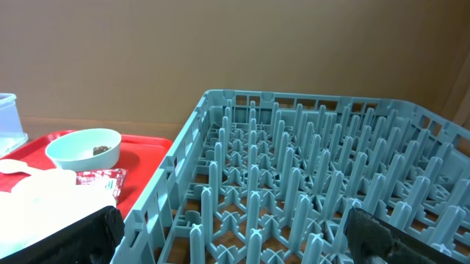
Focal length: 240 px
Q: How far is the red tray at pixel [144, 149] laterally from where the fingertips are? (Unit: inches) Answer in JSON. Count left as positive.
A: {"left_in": 7.3}
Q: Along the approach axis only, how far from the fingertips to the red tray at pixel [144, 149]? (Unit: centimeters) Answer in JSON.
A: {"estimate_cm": 36.2}
